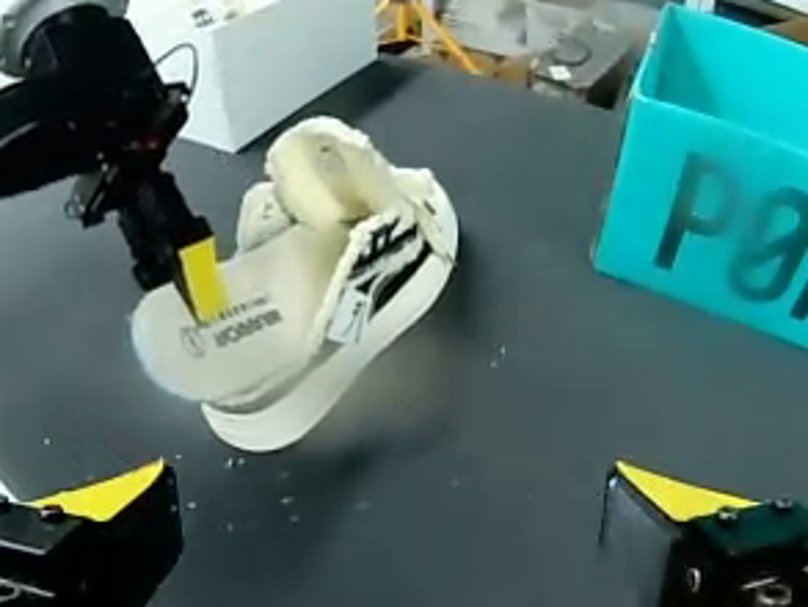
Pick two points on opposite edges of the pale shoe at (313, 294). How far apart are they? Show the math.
Real size: about 11.7 cm
Edge pixels: (238, 231), (379, 351)
Size in pixels = sqrt((379 - 238)^2 + (351 - 231)^2) = 185 px
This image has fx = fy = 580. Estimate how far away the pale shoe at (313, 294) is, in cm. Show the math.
Depth = focal length * real size / size in pixels = 580 * 11.7 / 185 = 36.7 cm
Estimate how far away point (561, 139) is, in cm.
60.3
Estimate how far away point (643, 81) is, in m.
0.379
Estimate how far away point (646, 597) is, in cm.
8.7
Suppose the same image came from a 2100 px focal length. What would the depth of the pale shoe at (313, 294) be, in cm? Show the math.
Depth = focal length * real size / size in pixels = 2100 * 11.7 / 185 = 132.8 cm
